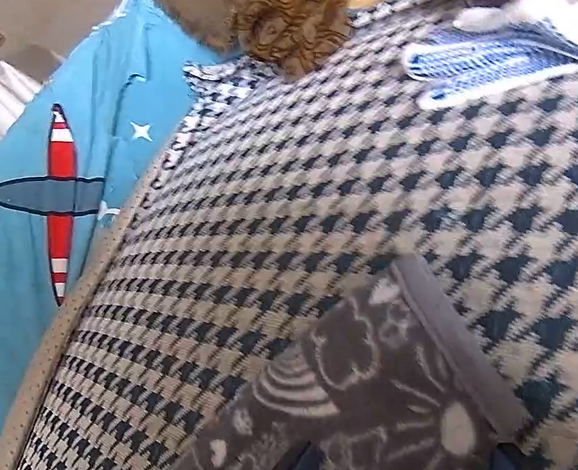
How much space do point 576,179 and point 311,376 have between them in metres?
0.14

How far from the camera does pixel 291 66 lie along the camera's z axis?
44.8 cm

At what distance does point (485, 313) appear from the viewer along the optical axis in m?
0.18

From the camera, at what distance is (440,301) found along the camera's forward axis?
173mm

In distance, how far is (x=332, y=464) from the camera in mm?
183

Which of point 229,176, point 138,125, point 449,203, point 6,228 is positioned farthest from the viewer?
point 138,125

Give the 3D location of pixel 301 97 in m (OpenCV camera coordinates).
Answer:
(0.007, -0.113, 0.420)

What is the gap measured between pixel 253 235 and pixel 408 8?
24.5 centimetres

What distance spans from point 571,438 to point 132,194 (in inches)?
19.08

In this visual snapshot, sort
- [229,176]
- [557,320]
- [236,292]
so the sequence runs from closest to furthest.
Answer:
[557,320] → [236,292] → [229,176]

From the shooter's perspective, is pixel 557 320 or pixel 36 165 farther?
pixel 36 165

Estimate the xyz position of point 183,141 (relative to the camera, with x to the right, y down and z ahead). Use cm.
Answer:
(-11.8, -10.4, 56.4)

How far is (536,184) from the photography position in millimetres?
205

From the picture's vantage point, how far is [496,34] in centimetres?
25.9

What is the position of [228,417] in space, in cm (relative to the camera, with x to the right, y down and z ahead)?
(-2.9, 7.9, 22.3)

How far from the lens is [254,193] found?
1.183 ft

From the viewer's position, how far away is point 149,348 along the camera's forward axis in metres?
0.33

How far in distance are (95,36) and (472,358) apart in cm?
57.4

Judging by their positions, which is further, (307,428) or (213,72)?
(213,72)

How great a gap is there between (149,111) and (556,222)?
489mm

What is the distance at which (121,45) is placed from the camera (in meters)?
0.57

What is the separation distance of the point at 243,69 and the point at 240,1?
165mm

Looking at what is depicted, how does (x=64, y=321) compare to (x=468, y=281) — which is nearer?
(x=468, y=281)
